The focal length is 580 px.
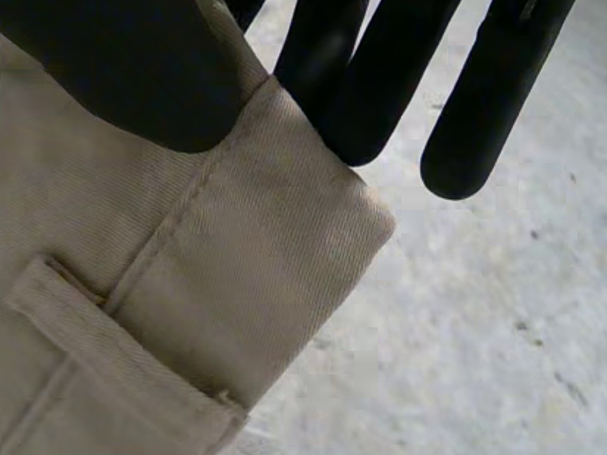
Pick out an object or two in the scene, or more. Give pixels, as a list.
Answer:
- trousers (108, 319)

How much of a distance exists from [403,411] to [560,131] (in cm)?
49.0

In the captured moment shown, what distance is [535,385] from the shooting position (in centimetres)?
60.8

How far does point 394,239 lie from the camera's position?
0.66m

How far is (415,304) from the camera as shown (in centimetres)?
61.9

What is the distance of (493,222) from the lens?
705 mm

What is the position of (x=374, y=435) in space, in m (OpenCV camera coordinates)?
(0.063, 0.186, 0.539)

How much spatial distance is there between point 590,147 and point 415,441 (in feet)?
1.68

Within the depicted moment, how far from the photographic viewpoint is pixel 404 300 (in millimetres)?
618

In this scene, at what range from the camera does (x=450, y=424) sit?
563 millimetres

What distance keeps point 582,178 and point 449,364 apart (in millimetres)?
361

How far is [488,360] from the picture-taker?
1.998 feet

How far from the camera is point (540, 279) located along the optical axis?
679 mm

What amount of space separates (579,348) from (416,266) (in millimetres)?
195

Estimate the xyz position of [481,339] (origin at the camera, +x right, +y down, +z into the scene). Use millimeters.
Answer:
(184, 116, 618)
